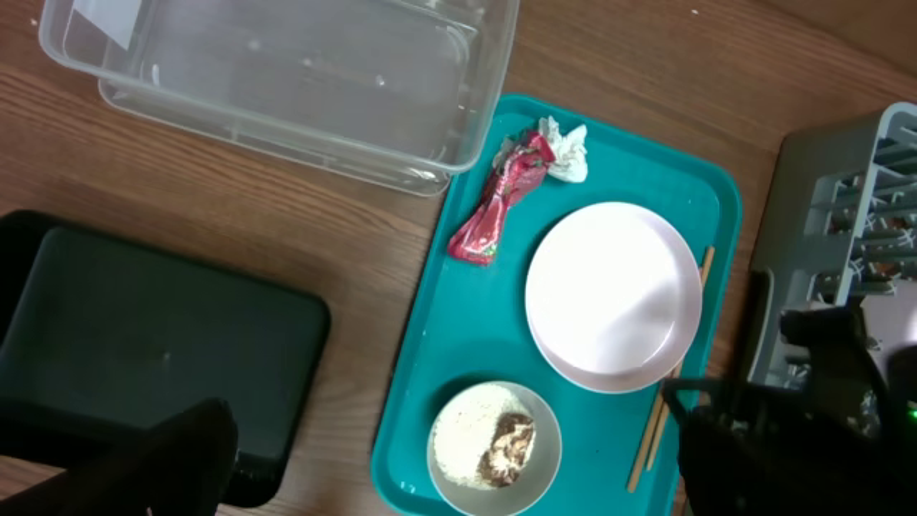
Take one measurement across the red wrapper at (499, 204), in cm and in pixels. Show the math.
Actual size ~ 13.1 cm
Edge pixels: (466, 259), (542, 136)
Size in the image = sqrt((542 - 466)**2 + (259 - 136)**2) = 145 px
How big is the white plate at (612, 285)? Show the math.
Actual size ~ 18.8 cm
Edge pixels: (613, 202), (613, 392)
Size in the image = 392 - 202 = 190 px
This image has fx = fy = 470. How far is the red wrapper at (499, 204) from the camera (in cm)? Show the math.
Depth = focal length * actual size / size in the image = 470 * 13.1 / 145 = 42.5 cm
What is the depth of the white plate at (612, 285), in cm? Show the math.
Depth = focal length * actual size / size in the image = 470 * 18.8 / 190 = 46.5 cm
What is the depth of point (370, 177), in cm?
44.1
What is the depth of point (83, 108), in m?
0.409
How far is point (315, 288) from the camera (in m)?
0.435
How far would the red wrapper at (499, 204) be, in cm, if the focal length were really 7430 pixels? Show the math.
Depth = focal length * actual size / size in the image = 7430 * 13.1 / 145 = 671.3 cm
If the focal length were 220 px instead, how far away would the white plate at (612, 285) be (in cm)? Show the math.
Depth = focal length * actual size / size in the image = 220 * 18.8 / 190 = 21.8 cm
